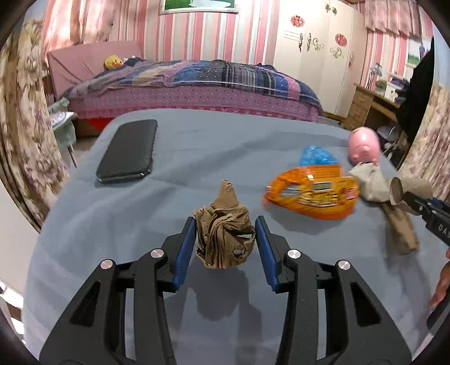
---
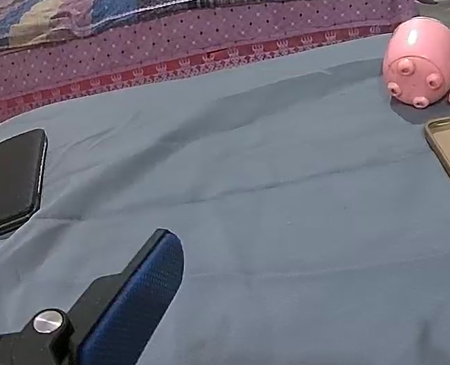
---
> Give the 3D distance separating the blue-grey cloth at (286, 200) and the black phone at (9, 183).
Roughly 279 mm.
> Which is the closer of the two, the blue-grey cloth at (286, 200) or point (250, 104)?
The blue-grey cloth at (286, 200).
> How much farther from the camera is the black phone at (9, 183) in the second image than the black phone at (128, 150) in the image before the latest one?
174 mm.
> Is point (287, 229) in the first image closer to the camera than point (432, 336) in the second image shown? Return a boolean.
True
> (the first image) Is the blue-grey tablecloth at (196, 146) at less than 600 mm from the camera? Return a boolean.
True
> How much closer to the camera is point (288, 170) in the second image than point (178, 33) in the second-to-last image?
1738 mm.
